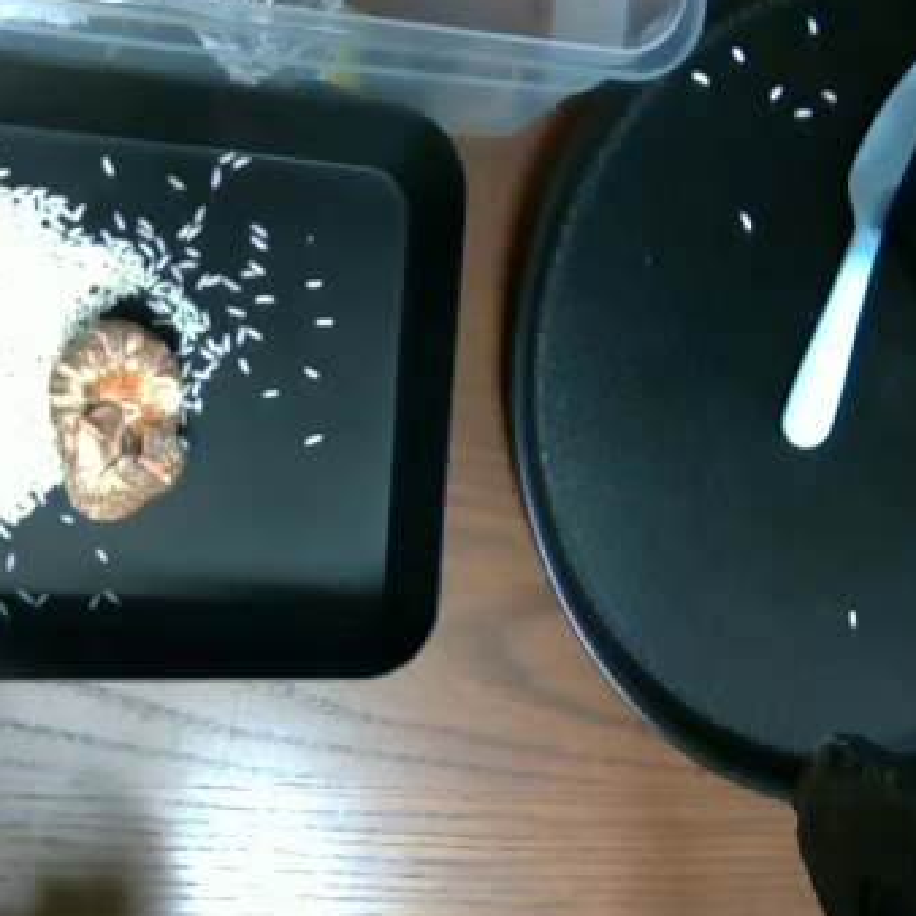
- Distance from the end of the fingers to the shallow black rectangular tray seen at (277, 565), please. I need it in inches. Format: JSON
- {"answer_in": 9.1}
